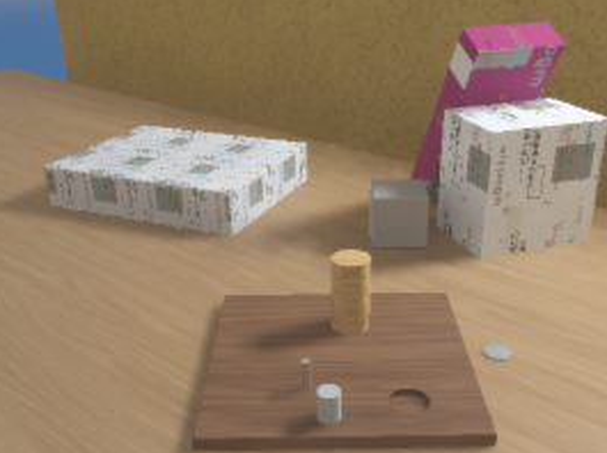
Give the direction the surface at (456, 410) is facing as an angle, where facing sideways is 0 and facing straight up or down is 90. 90°
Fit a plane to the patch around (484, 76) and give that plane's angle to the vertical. 27°
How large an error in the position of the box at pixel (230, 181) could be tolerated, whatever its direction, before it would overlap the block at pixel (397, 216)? 4.4 inches
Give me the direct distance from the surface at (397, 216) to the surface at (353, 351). 7.4 inches
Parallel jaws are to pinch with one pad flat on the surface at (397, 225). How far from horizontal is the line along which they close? 0°
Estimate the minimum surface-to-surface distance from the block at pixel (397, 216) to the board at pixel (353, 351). 3.8 inches
